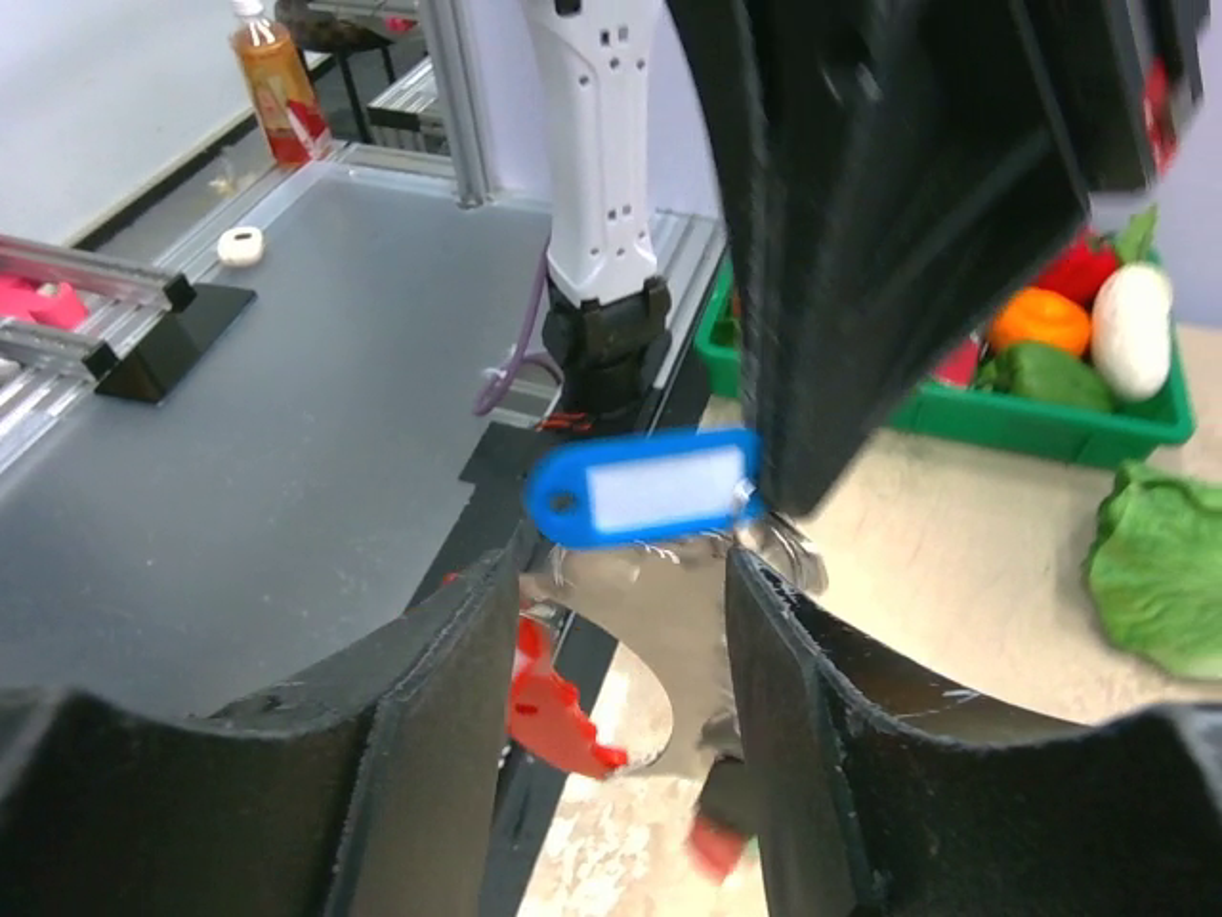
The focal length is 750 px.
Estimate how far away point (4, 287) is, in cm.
76.9
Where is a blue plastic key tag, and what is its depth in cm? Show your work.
Position in the image: (669, 486)
Edge pixels: (525, 503), (755, 476)
Apparent size = sqrt((755 - 525)**2 + (503 - 476)**2) = 232 px
True size ~ 4.4 cm
Distance from the camera = focal length * true size / apparent size = 750 * 4.4 / 232 = 14.2 cm
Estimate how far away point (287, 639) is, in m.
0.517
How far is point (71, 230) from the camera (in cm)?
212.7
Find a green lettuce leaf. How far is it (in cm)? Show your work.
Position in the image: (1156, 553)
Edge pixels: (1153, 470), (1153, 661)
Apparent size = 661 - 470 = 191 px
True size ~ 12.3 cm
Distance from the camera = focal length * true size / apparent size = 750 * 12.3 / 191 = 48.3 cm
